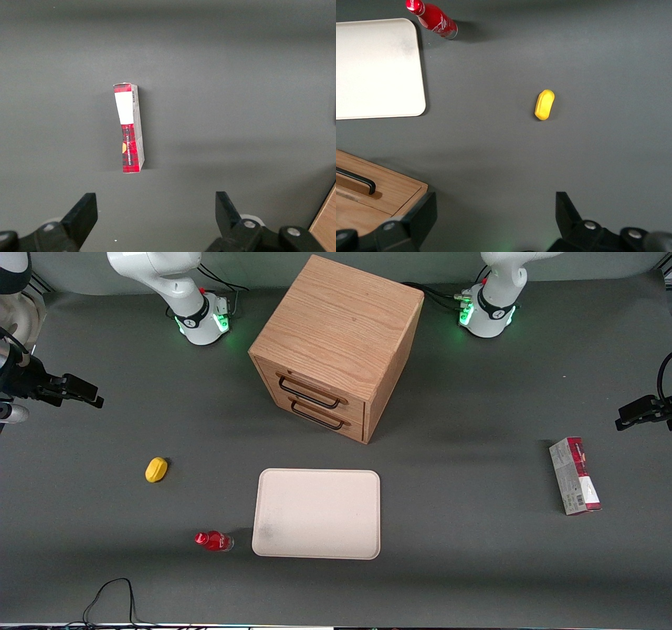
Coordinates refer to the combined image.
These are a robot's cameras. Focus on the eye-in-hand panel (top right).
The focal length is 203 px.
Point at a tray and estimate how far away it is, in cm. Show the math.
Position in the image: (376, 67)
Opposite edges: (377, 20), (381, 117)
Size in the image = √((381 − 377)² + (117 − 20)²) = 97 px
Real size ≈ 26.7 cm
Depth = focal length × real size ÷ size in the image = 203 × 26.7 ÷ 97 = 55.9 cm
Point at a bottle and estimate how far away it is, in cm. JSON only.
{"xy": [432, 19], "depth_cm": 41.2}
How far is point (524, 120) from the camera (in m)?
0.58
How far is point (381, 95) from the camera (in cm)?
57.9
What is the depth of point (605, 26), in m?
0.52
